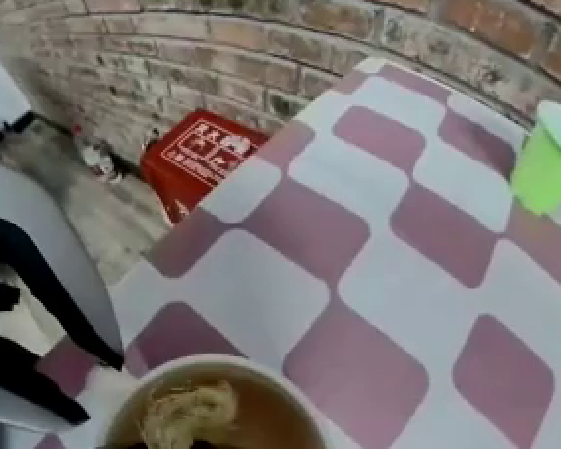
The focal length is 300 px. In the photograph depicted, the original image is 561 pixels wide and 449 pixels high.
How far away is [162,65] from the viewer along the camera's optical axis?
0.712m

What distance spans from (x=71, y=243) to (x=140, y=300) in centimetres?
11.9

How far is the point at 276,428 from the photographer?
11.0 centimetres

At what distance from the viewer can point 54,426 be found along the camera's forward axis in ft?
0.258

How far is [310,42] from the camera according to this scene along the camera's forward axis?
476mm

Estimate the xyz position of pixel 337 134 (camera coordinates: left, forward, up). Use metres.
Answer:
(-0.059, 0.321, 0.090)

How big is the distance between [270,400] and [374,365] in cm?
10.8

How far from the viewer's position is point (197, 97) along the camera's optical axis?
0.731 metres

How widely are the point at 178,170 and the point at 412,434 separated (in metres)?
0.607

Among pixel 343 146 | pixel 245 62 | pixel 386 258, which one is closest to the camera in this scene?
pixel 386 258

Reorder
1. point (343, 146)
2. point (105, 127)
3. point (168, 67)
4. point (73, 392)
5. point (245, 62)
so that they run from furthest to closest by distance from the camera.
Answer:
1. point (105, 127)
2. point (168, 67)
3. point (245, 62)
4. point (343, 146)
5. point (73, 392)

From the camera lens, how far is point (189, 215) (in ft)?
0.846

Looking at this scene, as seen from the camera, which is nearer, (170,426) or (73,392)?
(170,426)

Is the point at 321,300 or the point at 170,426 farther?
the point at 321,300

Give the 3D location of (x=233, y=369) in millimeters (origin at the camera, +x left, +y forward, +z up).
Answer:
(16, 107, -56)

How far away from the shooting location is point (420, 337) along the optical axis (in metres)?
0.206

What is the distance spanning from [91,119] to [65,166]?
0.505 meters

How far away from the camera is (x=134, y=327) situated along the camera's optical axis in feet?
0.639

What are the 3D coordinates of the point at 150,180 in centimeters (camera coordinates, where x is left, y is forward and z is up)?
(32.2, 72.9, 12.6)

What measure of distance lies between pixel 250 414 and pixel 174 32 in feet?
2.433

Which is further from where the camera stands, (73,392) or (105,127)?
(105,127)

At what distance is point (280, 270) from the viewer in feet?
0.753

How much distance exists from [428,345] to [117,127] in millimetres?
1312
